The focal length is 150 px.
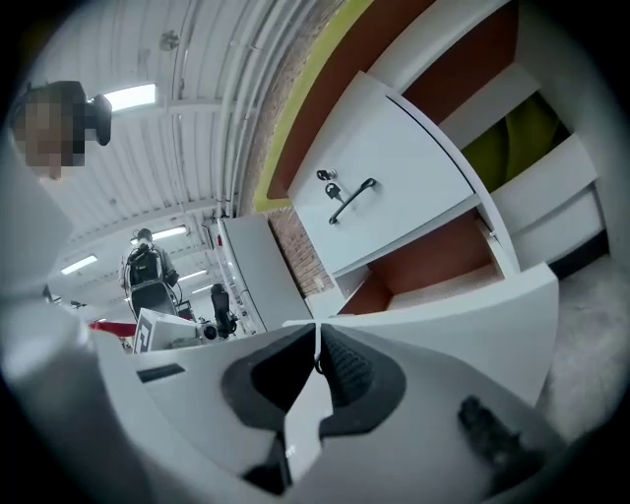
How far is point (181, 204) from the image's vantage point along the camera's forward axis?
2.306 metres

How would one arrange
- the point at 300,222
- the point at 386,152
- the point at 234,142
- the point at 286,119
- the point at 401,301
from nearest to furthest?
the point at 386,152 → the point at 286,119 → the point at 401,301 → the point at 300,222 → the point at 234,142

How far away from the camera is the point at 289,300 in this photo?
1533 mm

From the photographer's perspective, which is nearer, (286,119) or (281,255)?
(286,119)

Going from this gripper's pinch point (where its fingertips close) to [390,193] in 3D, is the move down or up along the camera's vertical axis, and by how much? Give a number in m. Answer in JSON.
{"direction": "up", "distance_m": 0.134}

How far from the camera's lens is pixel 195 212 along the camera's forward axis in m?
2.539

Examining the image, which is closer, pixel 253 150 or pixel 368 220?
pixel 368 220

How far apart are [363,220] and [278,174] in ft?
0.750

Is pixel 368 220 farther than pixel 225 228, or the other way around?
pixel 225 228

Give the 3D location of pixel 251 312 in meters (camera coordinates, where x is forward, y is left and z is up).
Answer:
(1.376, 0.670, -0.603)

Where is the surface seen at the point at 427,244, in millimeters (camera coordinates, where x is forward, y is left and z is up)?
(279, -236, 18)

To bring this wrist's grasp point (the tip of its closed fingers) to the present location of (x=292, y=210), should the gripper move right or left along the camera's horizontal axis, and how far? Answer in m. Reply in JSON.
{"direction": "left", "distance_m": 0.231}

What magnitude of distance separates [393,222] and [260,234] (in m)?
1.676

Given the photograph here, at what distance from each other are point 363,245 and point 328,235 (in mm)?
87

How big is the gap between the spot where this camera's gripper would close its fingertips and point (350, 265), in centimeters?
19.8

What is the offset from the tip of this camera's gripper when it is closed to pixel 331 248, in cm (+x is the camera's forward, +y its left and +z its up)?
(20.4, -3.5, 6.2)

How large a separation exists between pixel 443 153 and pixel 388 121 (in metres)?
0.084

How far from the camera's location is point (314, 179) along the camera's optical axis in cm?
29.6

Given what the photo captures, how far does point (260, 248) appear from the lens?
1.602 m

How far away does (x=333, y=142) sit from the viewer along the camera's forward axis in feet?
0.760

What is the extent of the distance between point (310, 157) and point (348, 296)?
32.4 centimetres

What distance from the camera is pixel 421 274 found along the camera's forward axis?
31.2 cm

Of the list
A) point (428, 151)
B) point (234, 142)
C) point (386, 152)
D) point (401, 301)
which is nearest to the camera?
point (428, 151)

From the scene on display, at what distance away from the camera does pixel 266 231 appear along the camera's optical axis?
1.727 meters

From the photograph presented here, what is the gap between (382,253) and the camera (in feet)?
0.759

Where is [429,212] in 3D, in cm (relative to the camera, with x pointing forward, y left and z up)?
(15.2, -13.5, 4.9)

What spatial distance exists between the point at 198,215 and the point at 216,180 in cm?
99.5
